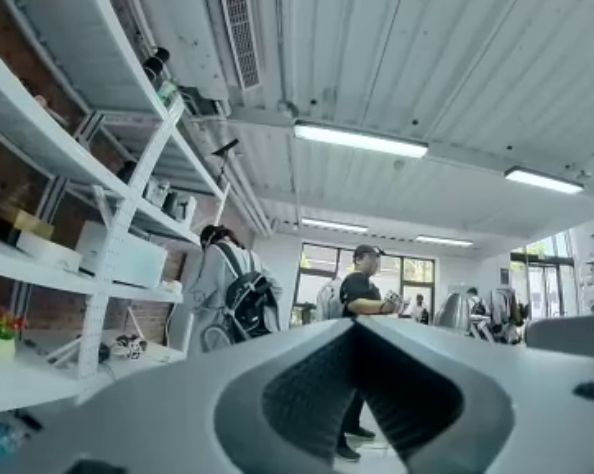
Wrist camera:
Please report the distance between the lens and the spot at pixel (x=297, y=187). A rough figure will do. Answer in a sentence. That's 4.0 m.
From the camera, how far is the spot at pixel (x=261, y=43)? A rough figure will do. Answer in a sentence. That's 1.7 m.
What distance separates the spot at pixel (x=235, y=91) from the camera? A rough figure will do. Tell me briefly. Maybe 2.3 m.
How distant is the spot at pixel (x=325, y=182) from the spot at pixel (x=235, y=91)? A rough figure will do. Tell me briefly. Around 1.9 m, point to point.
